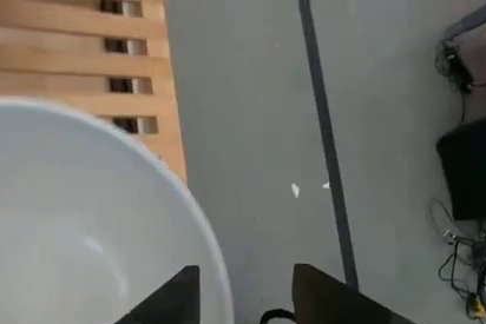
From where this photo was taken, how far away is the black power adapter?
~2.160 m
